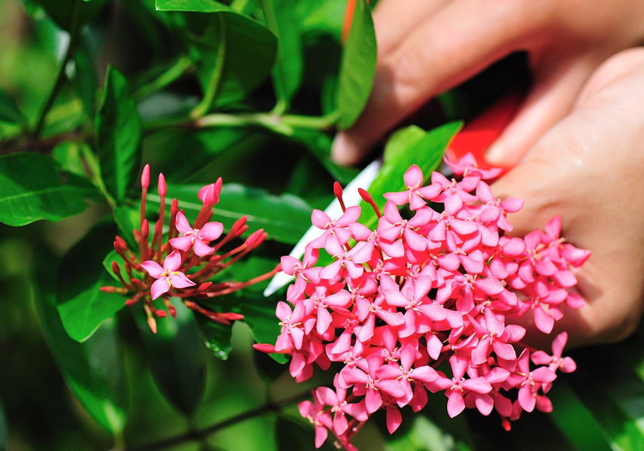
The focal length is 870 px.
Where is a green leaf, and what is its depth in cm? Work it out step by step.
Pixel: (83, 358)
Edges: (35, 260), (122, 430)
Span in the image = √((122 - 35)² + (430 - 260)²) = 191 px
Physical span ≈ 7.6 cm
Depth = focal length · physical span / span in the image = 870 · 7.6 / 191 = 34.6 cm
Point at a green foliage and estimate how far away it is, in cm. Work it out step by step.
Pixel: (118, 136)
Edges: (115, 69), (119, 203)
Span in the image = √((119 - 115)² + (203 - 69)²) = 134 px
Physical span ≈ 4.9 cm
Depth = focal length · physical span / span in the image = 870 · 4.9 / 134 = 31.8 cm
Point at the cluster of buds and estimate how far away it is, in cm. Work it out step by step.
Pixel: (181, 257)
Edges: (103, 290), (260, 229)
Span in the image = √((260 - 103)² + (290 - 229)²) = 168 px
Physical span ≈ 5.6 cm
Depth = focal length · physical span / span in the image = 870 · 5.6 / 168 = 29.0 cm
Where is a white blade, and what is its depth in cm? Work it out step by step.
Pixel: (332, 214)
Edges: (264, 295), (380, 160)
Span in the image = √((380 - 264)² + (295 - 160)²) = 178 px
Physical span ≈ 6.8 cm
Depth = focal length · physical span / span in the image = 870 · 6.8 / 178 = 33.2 cm
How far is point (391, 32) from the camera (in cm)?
36.8
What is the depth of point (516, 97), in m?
0.367
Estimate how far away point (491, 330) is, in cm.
27.2
